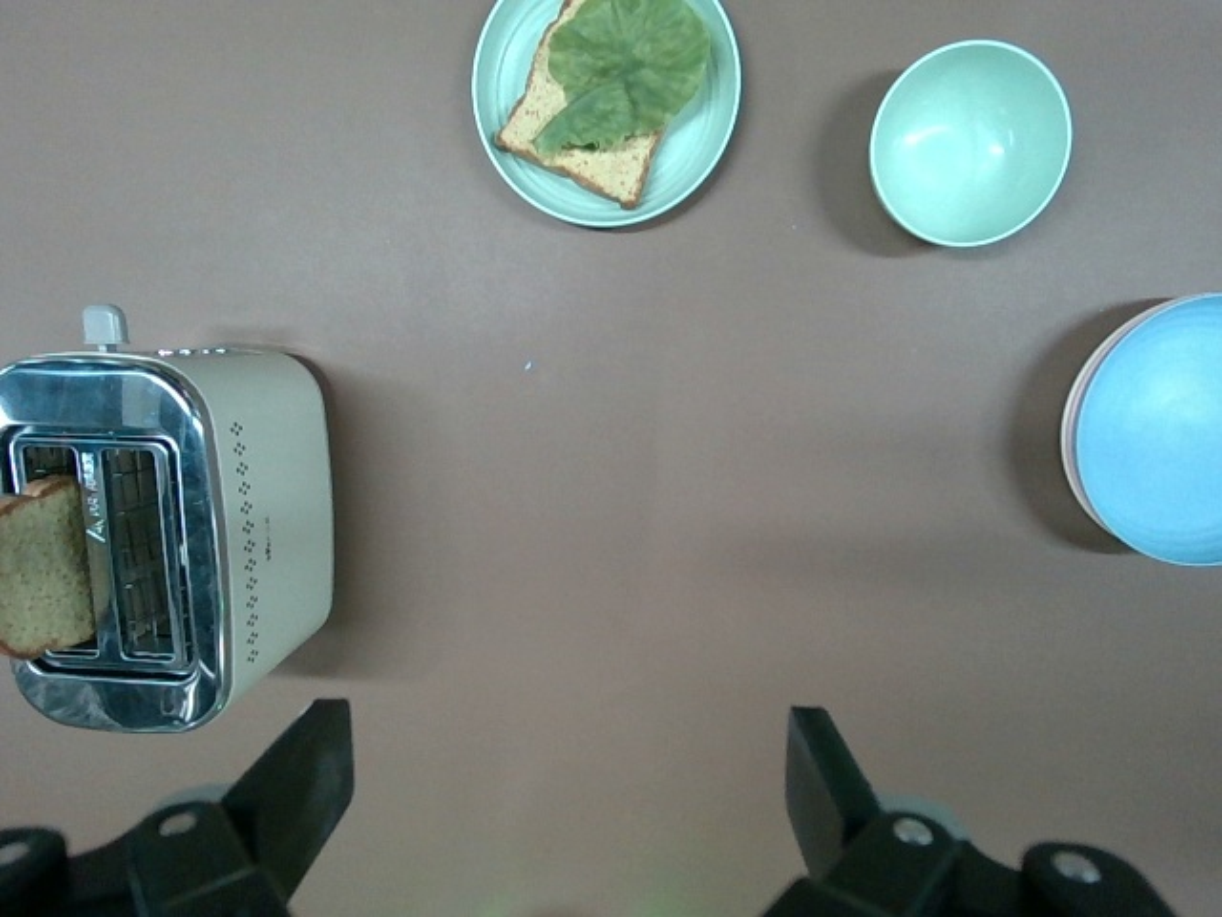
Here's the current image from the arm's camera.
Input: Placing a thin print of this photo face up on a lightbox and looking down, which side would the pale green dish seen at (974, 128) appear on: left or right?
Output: right
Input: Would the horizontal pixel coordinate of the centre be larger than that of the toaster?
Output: yes
